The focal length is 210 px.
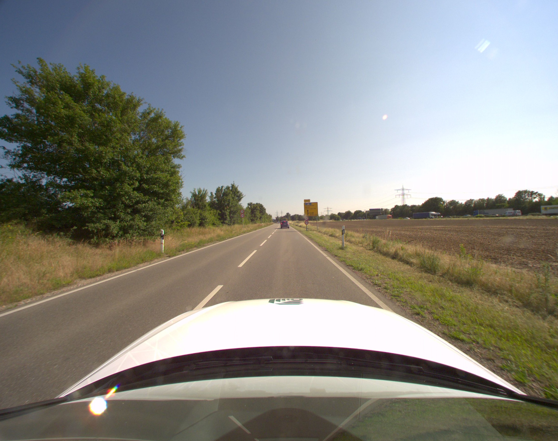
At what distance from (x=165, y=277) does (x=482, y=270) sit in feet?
27.3

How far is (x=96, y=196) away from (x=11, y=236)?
3.53 metres

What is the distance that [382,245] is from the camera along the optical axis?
9.82 meters

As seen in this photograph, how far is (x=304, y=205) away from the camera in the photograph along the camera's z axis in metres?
30.9

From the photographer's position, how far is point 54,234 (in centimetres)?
857

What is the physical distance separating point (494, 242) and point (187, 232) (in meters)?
21.9

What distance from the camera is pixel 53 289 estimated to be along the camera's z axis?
17.2 feet

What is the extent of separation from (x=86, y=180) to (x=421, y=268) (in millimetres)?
16007

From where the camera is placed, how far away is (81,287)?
510 centimetres

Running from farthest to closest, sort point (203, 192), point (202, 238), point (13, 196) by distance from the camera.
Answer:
point (203, 192), point (202, 238), point (13, 196)

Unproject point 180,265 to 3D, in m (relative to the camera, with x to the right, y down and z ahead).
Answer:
(-3.66, 1.61, 7.44)

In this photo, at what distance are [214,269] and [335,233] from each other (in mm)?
14162

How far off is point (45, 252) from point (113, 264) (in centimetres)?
168

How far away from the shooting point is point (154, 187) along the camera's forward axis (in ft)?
36.8

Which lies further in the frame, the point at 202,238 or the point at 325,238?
the point at 325,238

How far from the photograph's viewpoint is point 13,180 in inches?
362

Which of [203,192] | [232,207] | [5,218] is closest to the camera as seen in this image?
[5,218]

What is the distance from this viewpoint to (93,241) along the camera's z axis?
10327 mm

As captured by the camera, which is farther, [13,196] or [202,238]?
[202,238]

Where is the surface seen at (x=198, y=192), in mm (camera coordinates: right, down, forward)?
(-10003, -3160, 24792)

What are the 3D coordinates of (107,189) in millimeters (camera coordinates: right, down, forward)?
(-8220, -1389, 9763)

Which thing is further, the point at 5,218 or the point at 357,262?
the point at 5,218

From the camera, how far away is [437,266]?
19.7ft
